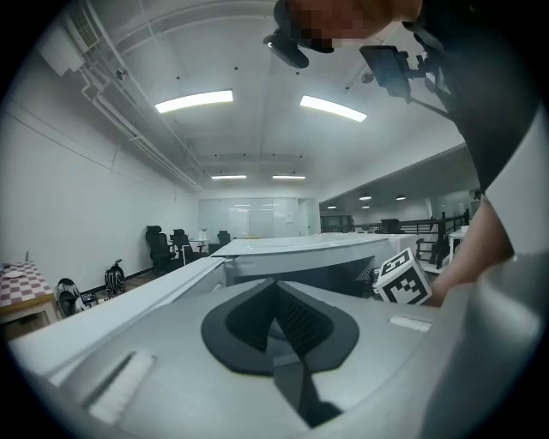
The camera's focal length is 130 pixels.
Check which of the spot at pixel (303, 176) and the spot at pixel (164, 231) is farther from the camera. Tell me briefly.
The spot at pixel (303, 176), I'd say.
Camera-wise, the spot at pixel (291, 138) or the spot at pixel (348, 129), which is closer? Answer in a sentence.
That's the spot at pixel (348, 129).
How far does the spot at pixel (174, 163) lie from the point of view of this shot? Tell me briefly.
Maybe 11.5 feet.
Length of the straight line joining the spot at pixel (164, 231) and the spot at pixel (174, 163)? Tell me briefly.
Estimated: 7.4 feet.
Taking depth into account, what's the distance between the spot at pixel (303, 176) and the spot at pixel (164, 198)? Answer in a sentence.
The distance is about 16.3 feet.
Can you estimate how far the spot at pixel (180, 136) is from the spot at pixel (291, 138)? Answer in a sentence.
I get 11.3 feet.
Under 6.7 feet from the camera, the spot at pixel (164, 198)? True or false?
False.
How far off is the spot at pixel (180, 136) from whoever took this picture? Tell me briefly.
9.9 feet from the camera.
